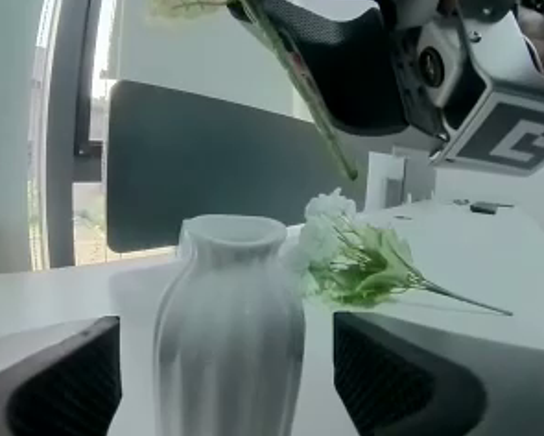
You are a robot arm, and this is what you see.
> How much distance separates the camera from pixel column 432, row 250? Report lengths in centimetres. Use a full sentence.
The z-distance from the camera to pixel column 432, row 250 is 55.0 cm.
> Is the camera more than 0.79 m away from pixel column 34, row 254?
No.
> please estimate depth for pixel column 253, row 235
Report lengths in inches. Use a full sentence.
From where the picture was taken, pixel column 253, row 235 is about 3.8 in away.
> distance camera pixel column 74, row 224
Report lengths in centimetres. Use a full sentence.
Pixel column 74, row 224 is at a depth of 52.4 cm.
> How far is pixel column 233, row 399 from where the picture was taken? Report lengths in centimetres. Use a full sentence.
The range from the camera to pixel column 233, row 399 is 8.3 cm.
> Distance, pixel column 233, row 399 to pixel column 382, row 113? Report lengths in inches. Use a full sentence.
From pixel column 233, row 399 to pixel column 382, row 113 it is 5.6 in.
